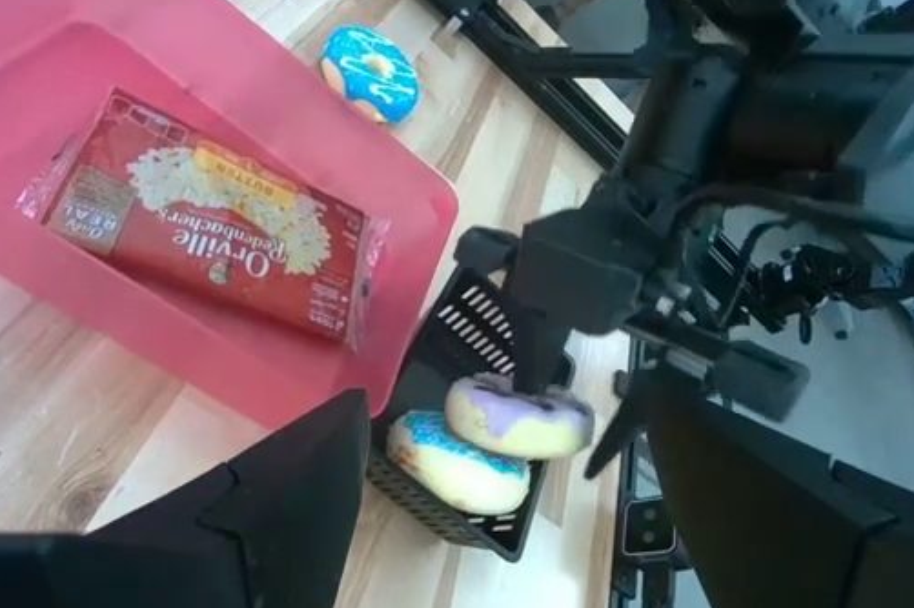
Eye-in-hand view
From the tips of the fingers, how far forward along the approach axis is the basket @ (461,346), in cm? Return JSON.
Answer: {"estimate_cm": 28.2}
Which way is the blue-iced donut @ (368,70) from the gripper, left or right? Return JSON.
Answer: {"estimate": "left"}
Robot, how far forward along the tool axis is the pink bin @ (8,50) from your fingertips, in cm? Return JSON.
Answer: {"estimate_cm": 23.2}
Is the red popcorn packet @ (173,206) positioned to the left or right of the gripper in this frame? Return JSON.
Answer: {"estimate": "left"}
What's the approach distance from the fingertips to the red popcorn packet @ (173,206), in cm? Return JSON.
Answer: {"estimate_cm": 21.6}
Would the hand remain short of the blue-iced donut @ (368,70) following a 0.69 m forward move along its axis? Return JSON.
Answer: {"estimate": false}
